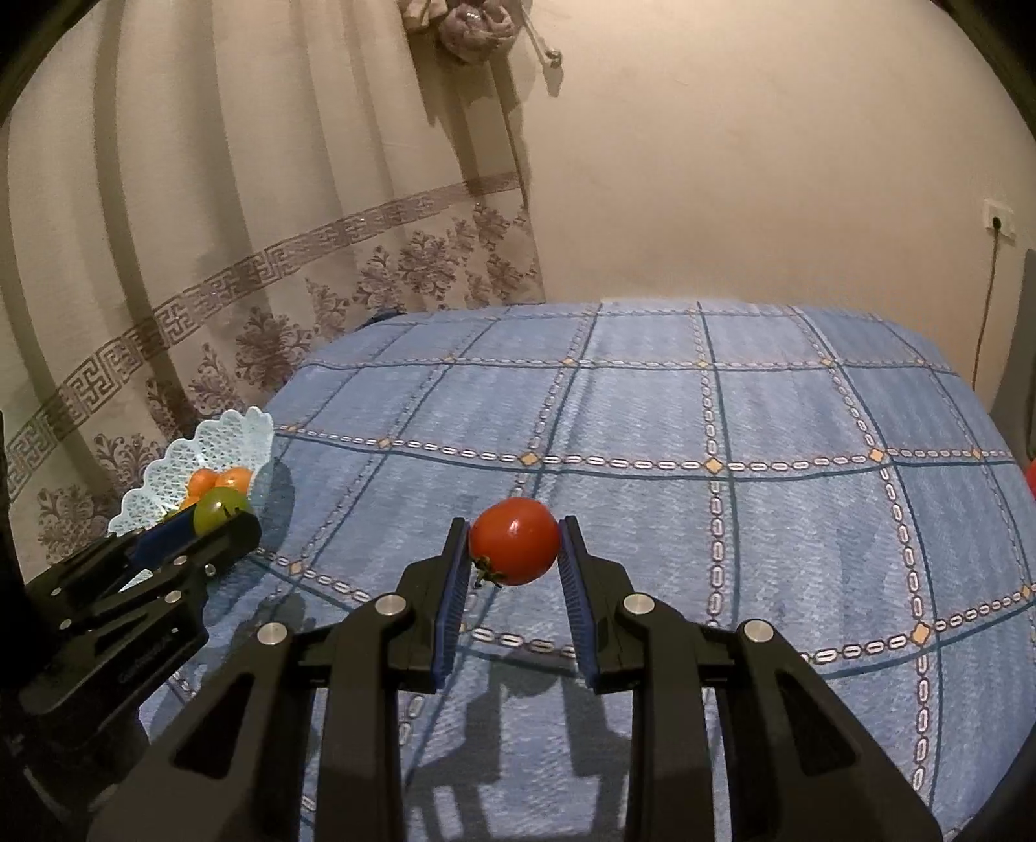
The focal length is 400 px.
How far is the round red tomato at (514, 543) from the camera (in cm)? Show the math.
Real span ≈ 2.5 cm
Edge pixels: (513, 498), (515, 584)
Apparent span = sqrt((515 - 513)^2 + (584 - 498)^2) = 86 px
Depth = focal length * real span / apparent span = 400 * 2.5 / 86 = 11.6 cm
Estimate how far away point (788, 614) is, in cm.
14.8
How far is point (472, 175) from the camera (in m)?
0.914
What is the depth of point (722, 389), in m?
0.294
